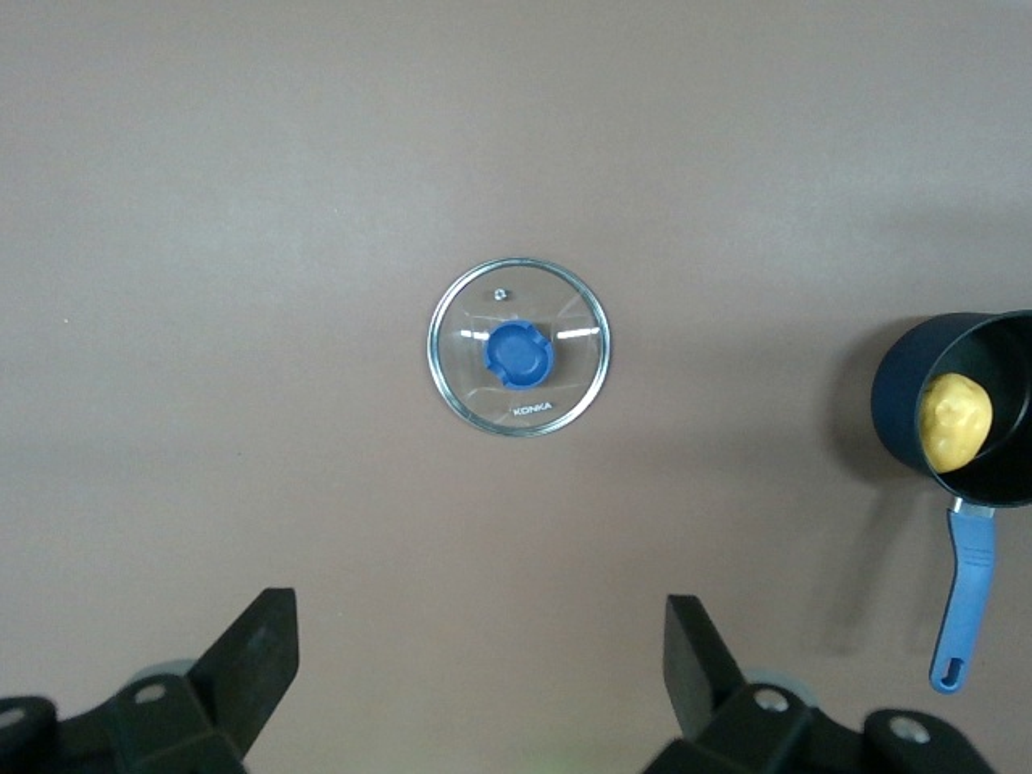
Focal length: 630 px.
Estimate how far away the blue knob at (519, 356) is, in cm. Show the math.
True size ≈ 6.2 cm
Edges: (493, 330), (543, 380)
Size in pixels = √((543 - 493)² + (380 - 330)²) = 71 px
Depth = focal length · true size / size in pixels = 630 · 6.2 / 71 = 55.0 cm
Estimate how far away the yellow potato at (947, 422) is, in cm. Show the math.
True size ≈ 6.2 cm
Edges: (919, 413), (986, 436)
Size in pixels = √((986 - 919)² + (436 - 413)²) = 71 px
Depth = focal length · true size / size in pixels = 630 · 6.2 / 71 = 55.0 cm
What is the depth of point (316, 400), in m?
0.612
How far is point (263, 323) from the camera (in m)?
0.600
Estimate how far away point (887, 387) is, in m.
0.575
